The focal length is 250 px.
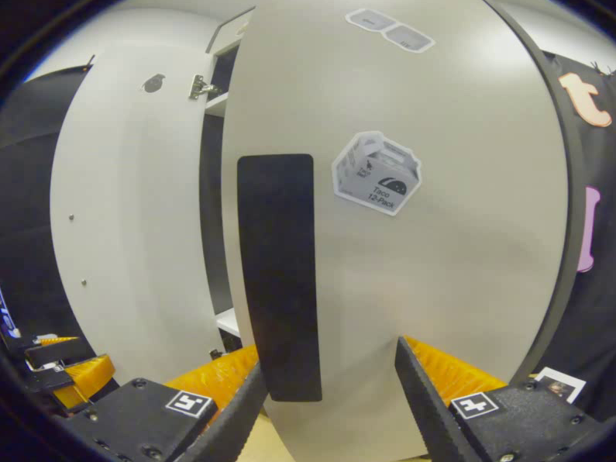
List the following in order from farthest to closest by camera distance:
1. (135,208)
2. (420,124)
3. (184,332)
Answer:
(184,332), (135,208), (420,124)

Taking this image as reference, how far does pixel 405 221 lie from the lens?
145mm

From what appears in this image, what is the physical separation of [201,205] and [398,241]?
0.365 meters

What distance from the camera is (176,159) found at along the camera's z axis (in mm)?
352

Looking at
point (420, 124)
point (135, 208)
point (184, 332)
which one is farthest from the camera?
point (184, 332)

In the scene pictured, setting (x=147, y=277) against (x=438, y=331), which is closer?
(x=438, y=331)

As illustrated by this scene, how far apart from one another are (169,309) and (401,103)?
428 millimetres

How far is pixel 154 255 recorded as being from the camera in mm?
328

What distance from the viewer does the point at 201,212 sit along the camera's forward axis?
41.2 centimetres

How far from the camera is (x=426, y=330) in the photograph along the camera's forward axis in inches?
5.94

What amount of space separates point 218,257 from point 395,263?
0.377m

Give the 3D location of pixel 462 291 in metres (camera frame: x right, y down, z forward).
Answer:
(0.106, 0.047, 0.143)

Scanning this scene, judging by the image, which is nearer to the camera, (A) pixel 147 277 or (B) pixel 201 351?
(A) pixel 147 277

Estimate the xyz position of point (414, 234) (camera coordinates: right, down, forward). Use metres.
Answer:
(0.067, 0.002, 0.145)

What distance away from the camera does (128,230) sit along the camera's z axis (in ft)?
0.946

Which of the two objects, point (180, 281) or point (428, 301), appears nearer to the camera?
point (428, 301)

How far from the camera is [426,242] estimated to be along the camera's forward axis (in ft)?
0.474

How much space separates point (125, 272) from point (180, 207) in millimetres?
149

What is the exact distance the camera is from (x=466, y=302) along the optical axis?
143 millimetres

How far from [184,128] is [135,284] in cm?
29.3

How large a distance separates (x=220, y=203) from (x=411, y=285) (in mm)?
395

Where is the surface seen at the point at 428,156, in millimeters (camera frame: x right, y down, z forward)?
(74, -55, 137)

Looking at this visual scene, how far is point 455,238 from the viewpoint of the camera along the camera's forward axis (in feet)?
0.462
